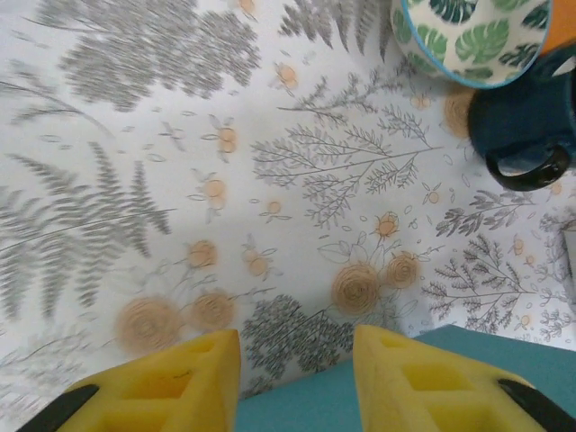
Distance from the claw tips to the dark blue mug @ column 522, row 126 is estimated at 23.9 cm.
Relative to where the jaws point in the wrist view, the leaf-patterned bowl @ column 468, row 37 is 8.0 cm up.
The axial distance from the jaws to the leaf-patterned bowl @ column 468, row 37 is 23.9 cm.
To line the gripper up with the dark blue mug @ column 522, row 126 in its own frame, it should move 15.9 cm right and 2.3 cm up.
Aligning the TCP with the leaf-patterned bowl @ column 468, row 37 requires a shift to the right.
